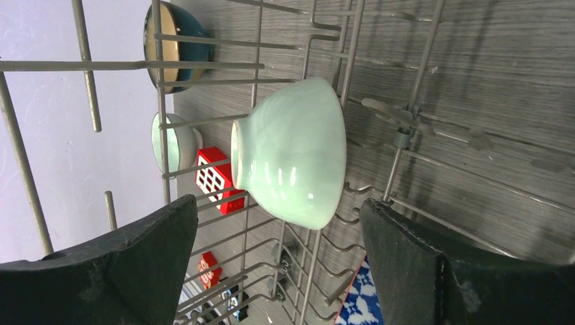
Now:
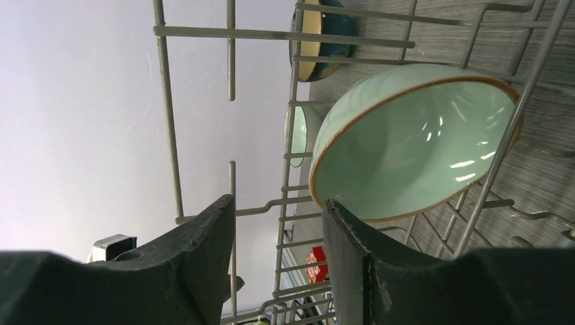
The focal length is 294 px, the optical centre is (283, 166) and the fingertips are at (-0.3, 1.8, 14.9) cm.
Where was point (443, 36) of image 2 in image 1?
[286, 54]
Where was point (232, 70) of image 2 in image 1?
[95, 103]
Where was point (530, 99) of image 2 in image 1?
[350, 105]
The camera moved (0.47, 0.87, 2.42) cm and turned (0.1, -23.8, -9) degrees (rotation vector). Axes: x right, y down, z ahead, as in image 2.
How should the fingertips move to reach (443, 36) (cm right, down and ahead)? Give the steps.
Match in image 1: (286, 54)
Lens distortion: small
Without the rotation = (286, 54) rotated by (-0.1, 23.8, 9) degrees = (436, 55)
Shift in y = 55 − 36 = 19 px
Pixels from centre = 55 − 166 = -111 px
Depth = (focal length × move down − pixels from centre × move ahead) / shift = (294 × 0.87 − (-111) × 2.42) / 19 = (255.78 − (-268.62)) / 19 = 524.4 / 19 = 27.6 cm
Right of the camera = (x − centre x) × depth / focal length = (443 − 283) × 27.6 / 294 = 15.0 cm
Down from the camera = (y − centre y) × depth / focal length = (36 − 166) × 27.6 / 294 = -12.2 cm
Offset = (right, down, depth) − fingertips = (15.0, -12.2, 27.6) − (-0.3, 1.8, 14.9) = (15.3, -14.0, 12.7) cm
Between the fingers? no
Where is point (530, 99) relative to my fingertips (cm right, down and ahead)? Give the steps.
Match in image 1: (350, 105)
Lens distortion: small
Without the rotation = (350, 105) rotated by (-0.1, 23.8, 9) degrees = (513, 117)
Shift in y = 117 − 99 = 18 px
Pixels from centre = 117 − 166 = -49 px
Depth = (focal length × move down − pixels from centre × move ahead) / shift = (294 × 0.87 − (-49) × 2.42) / 18 = (255.78 − (-118.58)) / 18 = 374.36 / 18 = 20.8 cm
Right of the camera ≈ 17.7 cm
Down from the camera ≈ -4.8 cm
Offset = (right, down, depth) − fingertips = (17.7, -4.8, 20.8) − (-0.3, 1.8, 14.9) = (18.0, -6.6, 5.9) cm
Between the fingers? no
